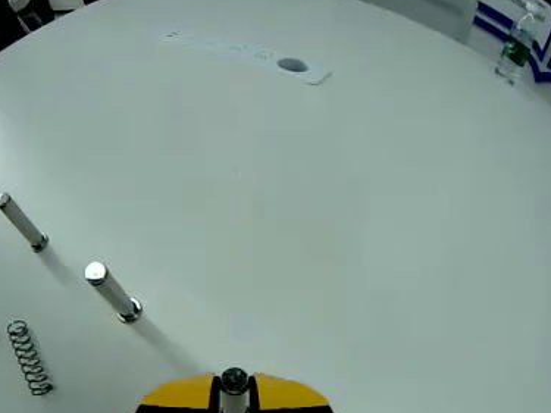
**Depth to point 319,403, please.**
Roughly 8.0 centimetres from the viewpoint.

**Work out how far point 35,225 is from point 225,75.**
I get 26.3 centimetres.

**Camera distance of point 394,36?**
The camera is 54.3 centimetres from point 394,36.

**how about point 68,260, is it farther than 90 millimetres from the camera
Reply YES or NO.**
YES

